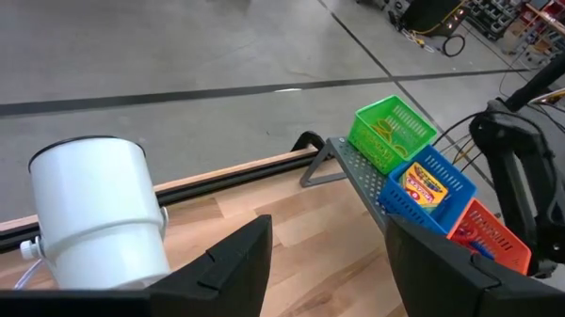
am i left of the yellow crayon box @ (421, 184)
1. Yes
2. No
1.

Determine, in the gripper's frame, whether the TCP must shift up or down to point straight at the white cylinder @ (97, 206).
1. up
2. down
2.

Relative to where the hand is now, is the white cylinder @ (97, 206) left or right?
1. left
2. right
1.

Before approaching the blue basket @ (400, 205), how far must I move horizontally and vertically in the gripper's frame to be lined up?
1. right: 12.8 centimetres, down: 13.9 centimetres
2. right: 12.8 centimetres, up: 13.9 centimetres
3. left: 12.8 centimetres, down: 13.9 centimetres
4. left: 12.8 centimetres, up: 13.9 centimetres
1.

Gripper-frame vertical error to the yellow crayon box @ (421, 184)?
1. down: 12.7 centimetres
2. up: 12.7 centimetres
1.

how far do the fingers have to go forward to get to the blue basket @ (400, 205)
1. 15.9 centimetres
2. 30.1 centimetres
2.

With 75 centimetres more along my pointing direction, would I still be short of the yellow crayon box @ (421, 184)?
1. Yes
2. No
2.

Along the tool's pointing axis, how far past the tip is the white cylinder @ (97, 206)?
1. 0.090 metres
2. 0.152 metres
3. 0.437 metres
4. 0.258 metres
2.

